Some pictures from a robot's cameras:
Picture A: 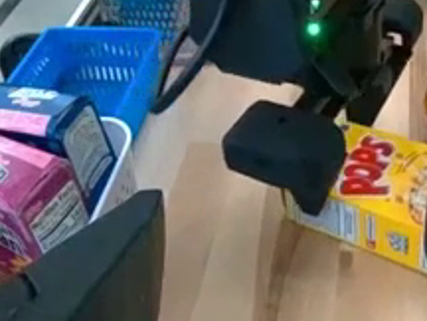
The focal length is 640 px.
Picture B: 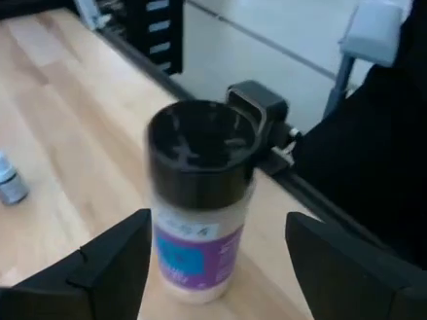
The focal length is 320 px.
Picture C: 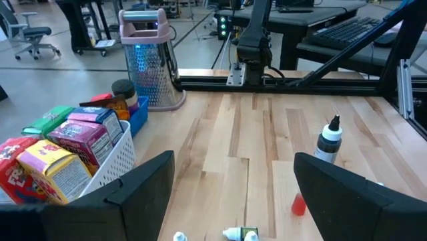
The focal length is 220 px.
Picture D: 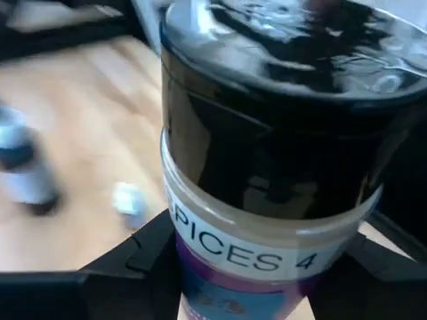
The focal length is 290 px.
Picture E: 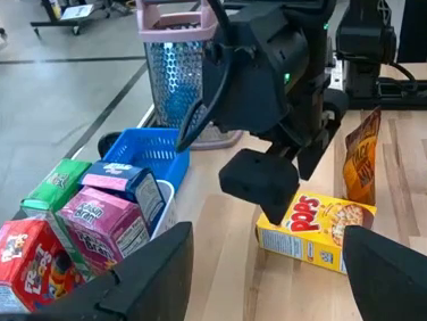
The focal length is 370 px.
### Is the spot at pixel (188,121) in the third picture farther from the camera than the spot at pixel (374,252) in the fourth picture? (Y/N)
Y

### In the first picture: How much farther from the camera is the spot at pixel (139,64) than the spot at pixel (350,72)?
0.210 metres

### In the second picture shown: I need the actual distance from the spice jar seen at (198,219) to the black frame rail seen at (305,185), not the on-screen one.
0.152 metres

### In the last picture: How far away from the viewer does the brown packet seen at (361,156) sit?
0.430 metres

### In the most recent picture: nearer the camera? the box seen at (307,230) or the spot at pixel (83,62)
the box seen at (307,230)

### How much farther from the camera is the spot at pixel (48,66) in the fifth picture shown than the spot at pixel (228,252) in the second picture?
3.204 metres

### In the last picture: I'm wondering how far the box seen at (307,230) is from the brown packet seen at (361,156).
0.115 metres

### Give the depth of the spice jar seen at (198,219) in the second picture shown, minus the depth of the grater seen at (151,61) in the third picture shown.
-0.423 metres

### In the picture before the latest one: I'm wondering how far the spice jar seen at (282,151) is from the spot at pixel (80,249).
0.230 metres

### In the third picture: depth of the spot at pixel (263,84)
0.657 metres

